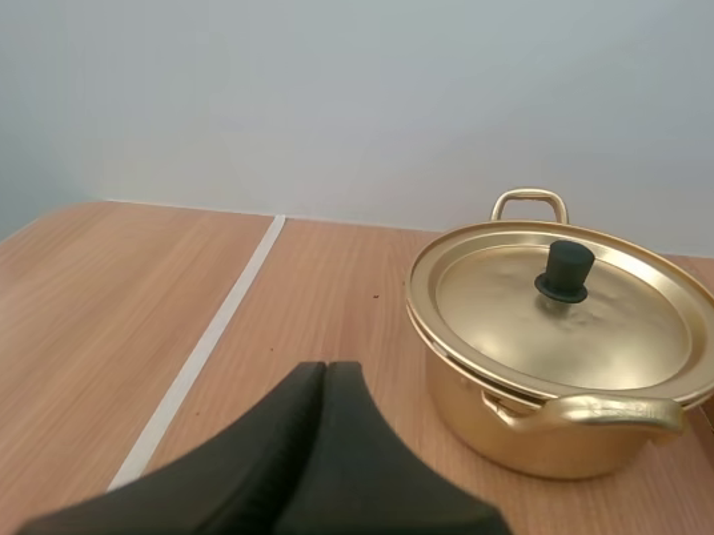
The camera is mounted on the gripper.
What's nearer the camera in this picture, the gold pot located at column 568, row 373 or the spot at column 105, row 97?
[1] the gold pot located at column 568, row 373 [2] the spot at column 105, row 97
[1]
Order the spot at column 605, row 286 and the spot at column 199, row 108 by distance to the camera: which is closest?
[1] the spot at column 199, row 108 [2] the spot at column 605, row 286
[2]
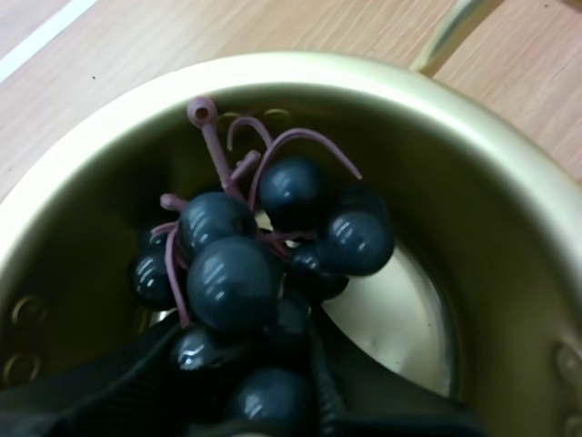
What's nearer the camera in this picture, the spot at column 374, row 283 or the spot at column 105, row 146?
[1] the spot at column 105, row 146 [2] the spot at column 374, row 283
[1]
Order the spot at column 150, row 104 and the spot at column 375, row 311 by distance to the camera: which is closest?
[1] the spot at column 375, row 311 [2] the spot at column 150, row 104
[2]
